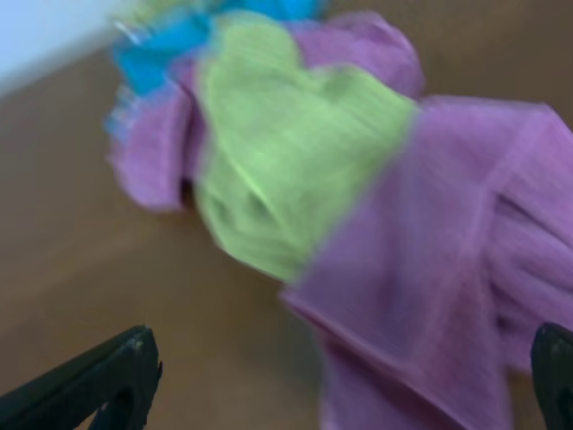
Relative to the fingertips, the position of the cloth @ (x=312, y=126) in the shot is higher.
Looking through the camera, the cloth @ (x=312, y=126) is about 235 millimeters away.
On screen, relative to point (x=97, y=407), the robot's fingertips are higher.
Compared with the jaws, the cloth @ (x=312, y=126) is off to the left.
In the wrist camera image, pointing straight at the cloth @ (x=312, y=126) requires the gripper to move up.
